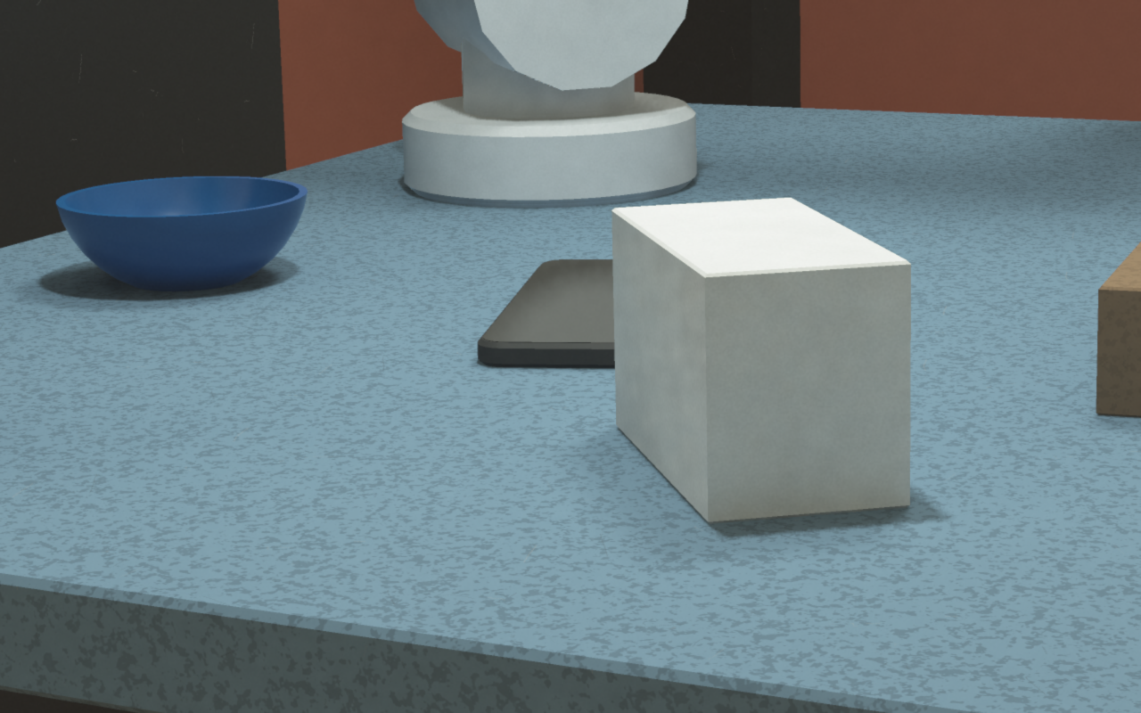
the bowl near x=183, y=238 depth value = 95.1 centimetres
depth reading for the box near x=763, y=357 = 66.1 centimetres
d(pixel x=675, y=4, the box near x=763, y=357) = 50.6 centimetres
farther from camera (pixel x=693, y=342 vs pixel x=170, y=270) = pixel x=170, y=270
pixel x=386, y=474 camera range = 72.2 centimetres
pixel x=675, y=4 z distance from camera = 114.3 centimetres
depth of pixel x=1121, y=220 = 107.6 centimetres
